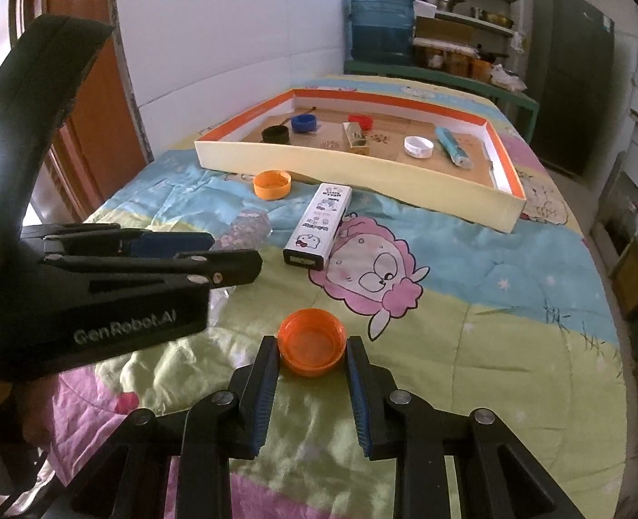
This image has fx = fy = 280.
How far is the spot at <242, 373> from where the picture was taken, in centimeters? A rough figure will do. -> About 9 cm.
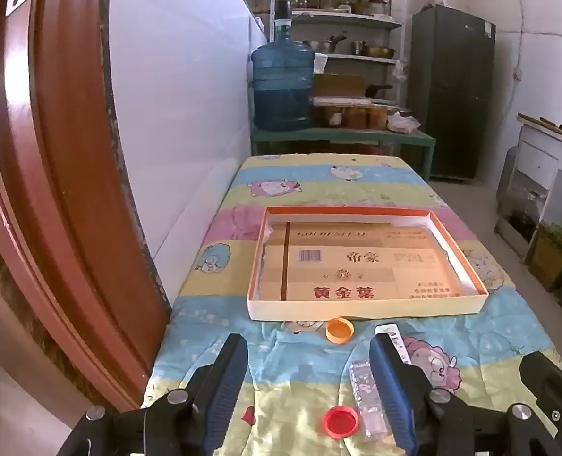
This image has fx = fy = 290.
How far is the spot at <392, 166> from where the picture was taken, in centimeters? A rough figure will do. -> About 79 cm.
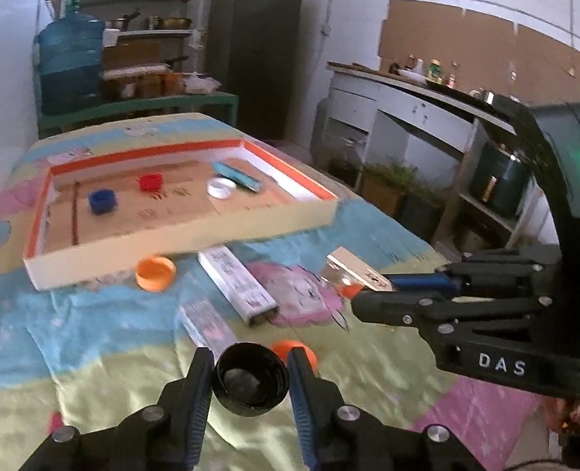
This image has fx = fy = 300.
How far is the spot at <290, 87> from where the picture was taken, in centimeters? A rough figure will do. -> About 230 cm.
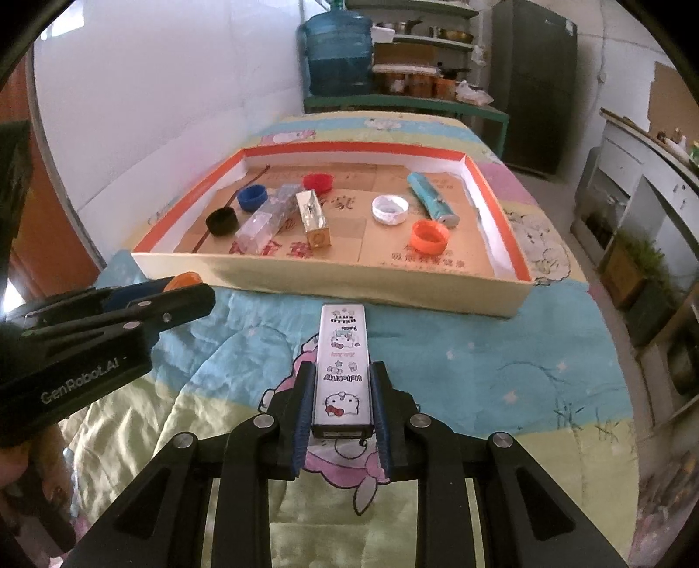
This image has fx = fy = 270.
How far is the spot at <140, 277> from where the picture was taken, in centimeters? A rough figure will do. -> About 20 cm.
